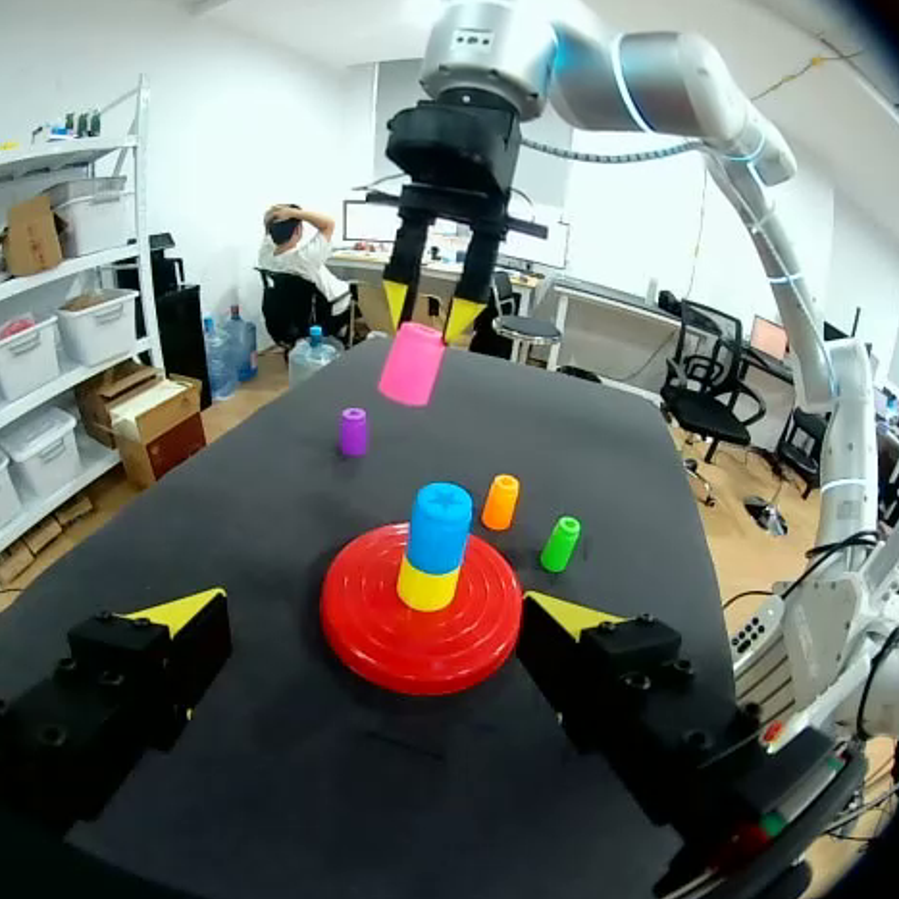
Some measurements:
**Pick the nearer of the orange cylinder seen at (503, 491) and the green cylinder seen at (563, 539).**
The green cylinder

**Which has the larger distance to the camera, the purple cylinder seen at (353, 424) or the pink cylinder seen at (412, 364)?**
The purple cylinder

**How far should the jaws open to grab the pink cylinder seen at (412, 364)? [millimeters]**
38 mm

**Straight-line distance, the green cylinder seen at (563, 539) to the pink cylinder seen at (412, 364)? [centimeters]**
21.5 cm

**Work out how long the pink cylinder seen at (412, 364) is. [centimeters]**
5.8 cm

